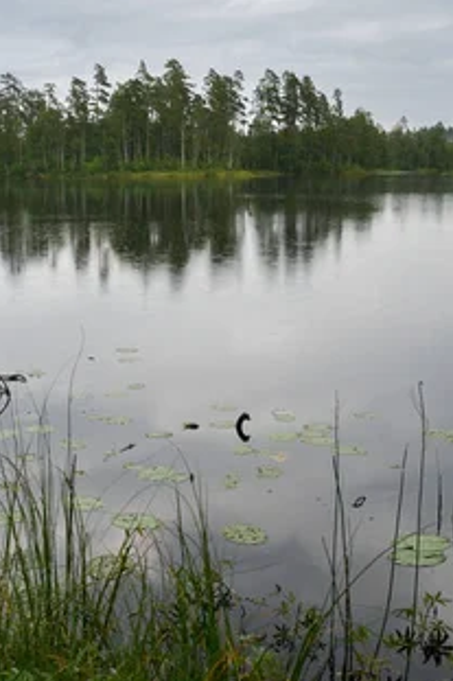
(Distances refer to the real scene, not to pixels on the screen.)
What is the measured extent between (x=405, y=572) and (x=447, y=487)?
1.79 metres

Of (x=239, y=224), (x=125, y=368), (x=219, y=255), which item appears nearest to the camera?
(x=125, y=368)

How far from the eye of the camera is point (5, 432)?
816cm

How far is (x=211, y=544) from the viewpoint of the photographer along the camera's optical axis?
5.83 metres

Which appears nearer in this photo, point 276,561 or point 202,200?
point 276,561

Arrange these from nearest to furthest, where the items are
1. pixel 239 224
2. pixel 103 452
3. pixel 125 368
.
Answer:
pixel 103 452 < pixel 125 368 < pixel 239 224

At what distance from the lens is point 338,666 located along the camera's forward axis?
14.8ft

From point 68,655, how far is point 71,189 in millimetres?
77010

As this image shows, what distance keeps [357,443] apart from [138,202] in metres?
46.6

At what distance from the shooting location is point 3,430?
8.23 meters

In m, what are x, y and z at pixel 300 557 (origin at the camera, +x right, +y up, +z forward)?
(0.50, -1.45, 5.79)

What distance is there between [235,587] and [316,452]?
283cm

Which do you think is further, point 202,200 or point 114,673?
point 202,200

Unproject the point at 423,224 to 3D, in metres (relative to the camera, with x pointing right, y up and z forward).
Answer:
(8.48, 5.05, 35.97)

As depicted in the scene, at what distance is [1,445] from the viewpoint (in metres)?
7.75

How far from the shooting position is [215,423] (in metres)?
8.83

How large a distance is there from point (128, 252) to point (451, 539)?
65.8 feet

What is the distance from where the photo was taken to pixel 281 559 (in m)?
5.74

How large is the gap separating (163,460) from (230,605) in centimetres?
271

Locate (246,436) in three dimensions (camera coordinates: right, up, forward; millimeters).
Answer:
(186, -927, 8256)

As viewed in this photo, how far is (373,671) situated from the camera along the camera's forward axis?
4413 millimetres

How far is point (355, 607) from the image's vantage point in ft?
16.9

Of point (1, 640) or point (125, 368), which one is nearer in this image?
point (1, 640)
